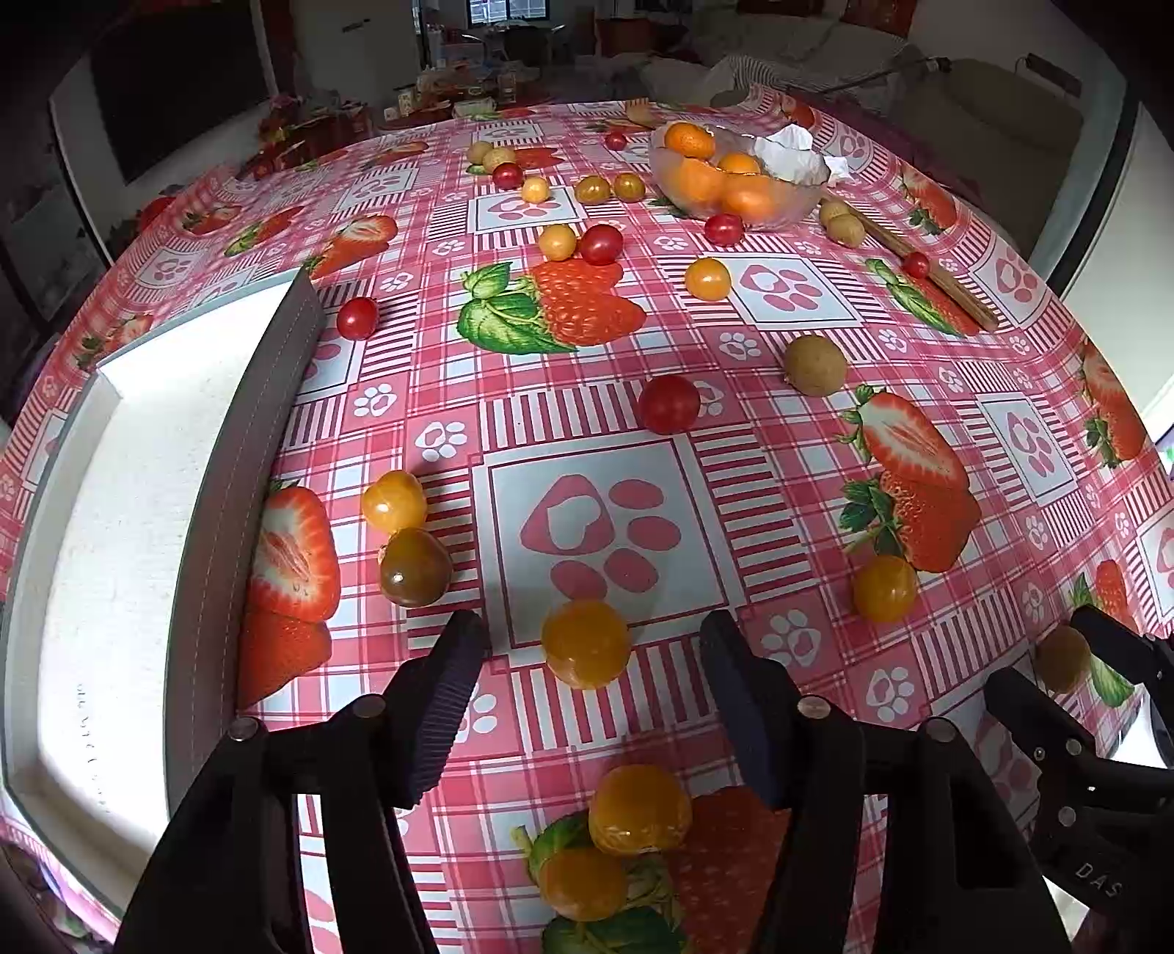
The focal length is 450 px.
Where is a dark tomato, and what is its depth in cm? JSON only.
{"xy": [670, 402], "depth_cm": 14.4}
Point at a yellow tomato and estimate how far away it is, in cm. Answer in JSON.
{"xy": [642, 809], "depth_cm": 8.3}
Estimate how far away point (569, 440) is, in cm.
15.6
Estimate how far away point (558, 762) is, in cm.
10.5
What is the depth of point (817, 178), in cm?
22.2
